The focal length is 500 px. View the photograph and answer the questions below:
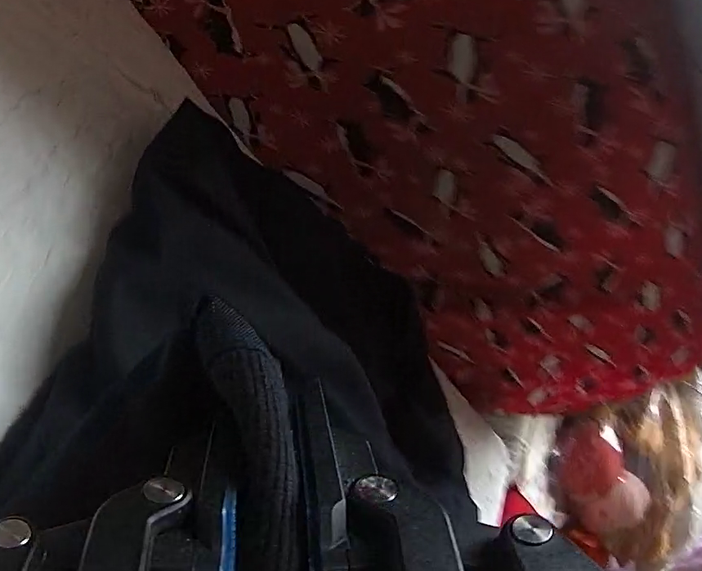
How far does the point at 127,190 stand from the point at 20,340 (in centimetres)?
8.6

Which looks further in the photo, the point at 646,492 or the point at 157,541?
the point at 646,492

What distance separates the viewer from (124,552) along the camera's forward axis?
6.0 cm

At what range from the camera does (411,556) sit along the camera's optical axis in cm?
6.5

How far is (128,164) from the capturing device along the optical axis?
0.691ft

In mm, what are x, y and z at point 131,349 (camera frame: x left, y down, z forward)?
(73, 22, 156)

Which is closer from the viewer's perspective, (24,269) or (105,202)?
(24,269)

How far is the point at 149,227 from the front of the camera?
18.0cm

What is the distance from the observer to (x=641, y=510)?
77.7cm

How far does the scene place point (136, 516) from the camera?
0.068 meters

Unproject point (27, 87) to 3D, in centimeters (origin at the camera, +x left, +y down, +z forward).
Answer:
(13.4, -8.3, 16.7)

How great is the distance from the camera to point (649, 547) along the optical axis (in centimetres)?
75.4

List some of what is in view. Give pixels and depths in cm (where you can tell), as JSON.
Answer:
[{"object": "black garment", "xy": [229, 250]}, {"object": "soft toy", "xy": [614, 465], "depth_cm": 80.9}]

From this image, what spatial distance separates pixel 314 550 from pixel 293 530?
0.011m

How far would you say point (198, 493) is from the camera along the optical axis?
78 mm

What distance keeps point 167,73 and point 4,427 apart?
197 millimetres

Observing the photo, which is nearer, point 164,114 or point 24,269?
point 24,269

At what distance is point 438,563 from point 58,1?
26.2 cm
